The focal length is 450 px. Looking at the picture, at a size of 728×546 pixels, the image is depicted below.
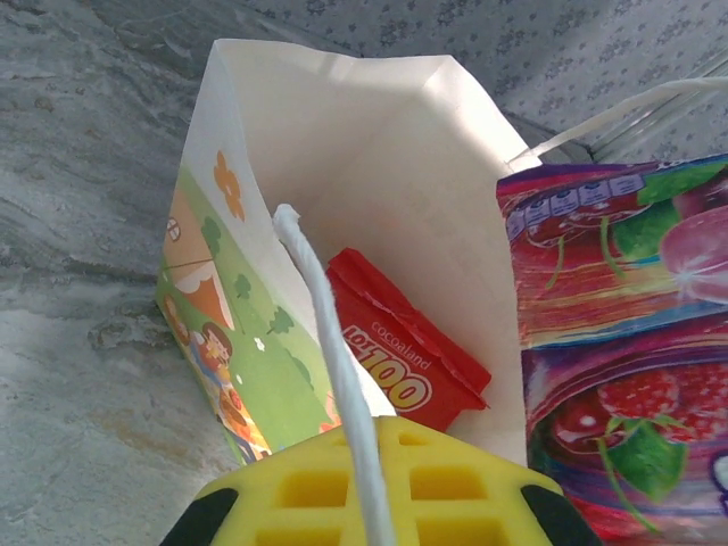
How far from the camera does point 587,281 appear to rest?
12.9 cm

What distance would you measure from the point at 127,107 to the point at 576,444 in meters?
0.462

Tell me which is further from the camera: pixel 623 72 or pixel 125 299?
pixel 623 72

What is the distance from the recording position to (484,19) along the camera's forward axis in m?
0.642

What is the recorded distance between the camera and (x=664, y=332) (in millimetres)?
114

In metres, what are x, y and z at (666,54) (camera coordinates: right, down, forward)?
(0.496, -0.367, 0.737)

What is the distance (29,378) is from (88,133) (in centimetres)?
21.5

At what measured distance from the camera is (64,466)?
0.289 m

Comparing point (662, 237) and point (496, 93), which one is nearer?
point (662, 237)

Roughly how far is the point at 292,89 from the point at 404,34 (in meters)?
0.542

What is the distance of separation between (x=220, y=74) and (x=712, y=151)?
90.4 centimetres

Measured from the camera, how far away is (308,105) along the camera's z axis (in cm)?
20.2

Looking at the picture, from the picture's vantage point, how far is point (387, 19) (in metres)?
0.626

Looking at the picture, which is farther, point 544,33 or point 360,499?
point 544,33

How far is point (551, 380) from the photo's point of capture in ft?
0.400

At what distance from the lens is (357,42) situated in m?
0.652

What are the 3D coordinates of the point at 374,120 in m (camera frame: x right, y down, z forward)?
(0.003, -0.081, 0.233)

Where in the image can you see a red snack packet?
(404, 355)
